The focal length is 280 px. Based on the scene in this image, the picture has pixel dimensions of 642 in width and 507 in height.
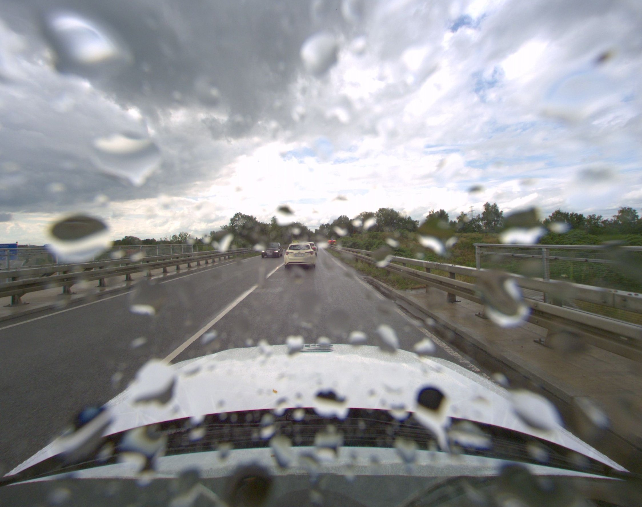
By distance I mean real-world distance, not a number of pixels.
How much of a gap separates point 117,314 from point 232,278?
5935 mm

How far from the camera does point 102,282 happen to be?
29.4 feet

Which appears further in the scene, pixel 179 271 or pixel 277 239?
pixel 277 239

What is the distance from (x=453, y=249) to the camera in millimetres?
78003

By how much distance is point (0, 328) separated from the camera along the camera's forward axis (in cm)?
486

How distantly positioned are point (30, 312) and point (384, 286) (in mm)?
9130

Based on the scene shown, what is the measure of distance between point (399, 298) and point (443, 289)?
1450mm

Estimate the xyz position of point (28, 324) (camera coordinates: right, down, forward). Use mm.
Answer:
(-5616, 1352, 5108)

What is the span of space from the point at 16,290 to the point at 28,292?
0.21 m

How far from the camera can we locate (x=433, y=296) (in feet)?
23.2

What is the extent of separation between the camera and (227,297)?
7.73 metres

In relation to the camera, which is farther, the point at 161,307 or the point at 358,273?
the point at 358,273

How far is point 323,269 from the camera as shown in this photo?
612 inches

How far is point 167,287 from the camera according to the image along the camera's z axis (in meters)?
9.47

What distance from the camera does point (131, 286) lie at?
9243mm

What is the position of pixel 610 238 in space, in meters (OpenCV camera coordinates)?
(80.12, -4.33, 80.92)

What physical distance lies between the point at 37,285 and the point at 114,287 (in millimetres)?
2369

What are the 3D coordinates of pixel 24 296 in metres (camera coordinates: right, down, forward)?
(-7.33, 1.06, 6.55)

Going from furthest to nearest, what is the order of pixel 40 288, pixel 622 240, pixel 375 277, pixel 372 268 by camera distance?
pixel 622 240 → pixel 372 268 → pixel 375 277 → pixel 40 288

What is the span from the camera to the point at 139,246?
15990 mm

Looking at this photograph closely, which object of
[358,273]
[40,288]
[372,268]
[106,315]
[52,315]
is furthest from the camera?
[372,268]

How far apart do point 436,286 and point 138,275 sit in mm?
12156
